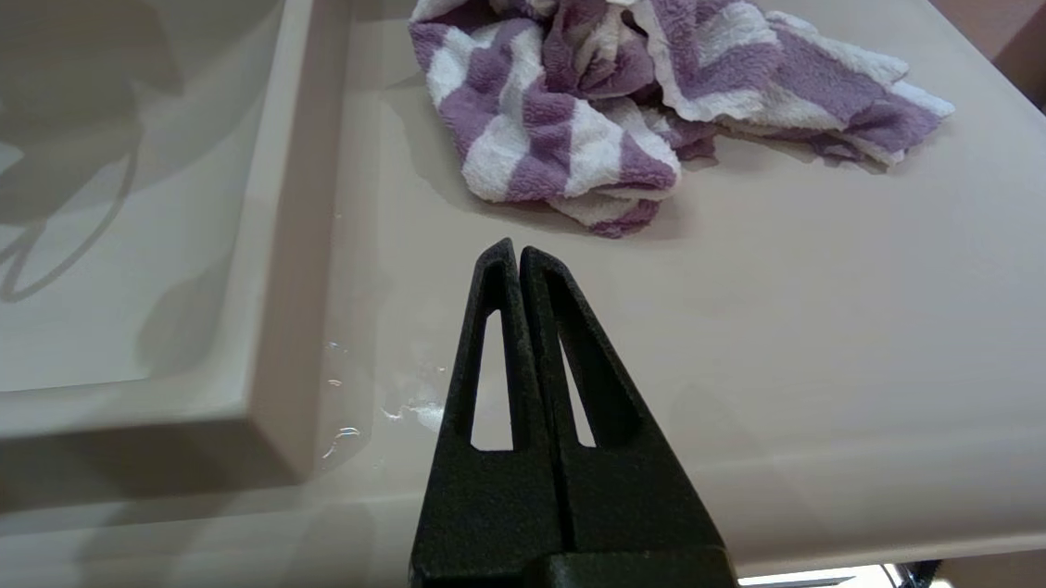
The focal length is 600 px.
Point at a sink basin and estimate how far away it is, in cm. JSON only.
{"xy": [92, 68], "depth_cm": 39.9}
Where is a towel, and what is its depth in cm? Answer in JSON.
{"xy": [594, 66], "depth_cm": 26.5}
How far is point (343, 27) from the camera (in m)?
0.363
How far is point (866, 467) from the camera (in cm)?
21.0
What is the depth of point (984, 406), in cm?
21.8
